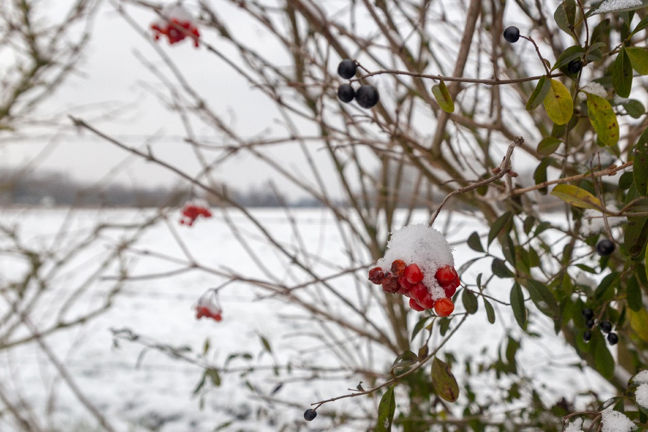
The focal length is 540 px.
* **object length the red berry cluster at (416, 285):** 1.3 in
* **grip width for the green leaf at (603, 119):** 0.4 in
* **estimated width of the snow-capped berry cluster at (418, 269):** 1.5 in
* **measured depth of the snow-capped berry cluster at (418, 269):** 7.8 in
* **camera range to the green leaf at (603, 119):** 8.7 in
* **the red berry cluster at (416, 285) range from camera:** 8.0 in
